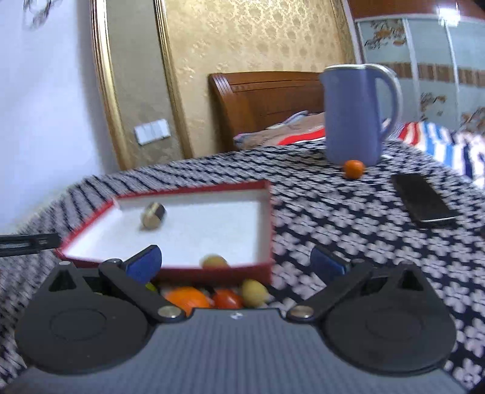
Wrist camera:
The brownish round fruit @ x=154, y=215 measures 3 cm across.
The distance between the camera and the small orange @ x=354, y=168 comes out to 40 cm.
Along the camera's viewing axis, the red fruit @ x=227, y=298 is 19 cm out.
